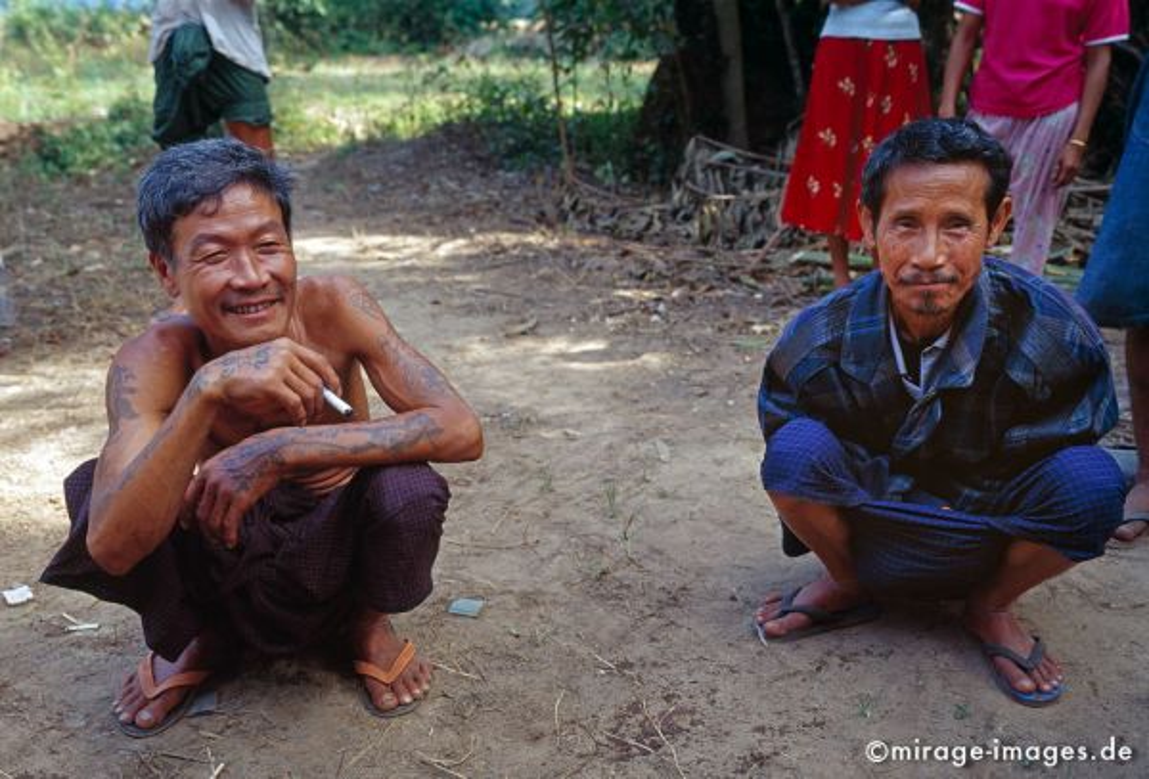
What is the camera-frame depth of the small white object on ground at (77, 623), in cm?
261.2
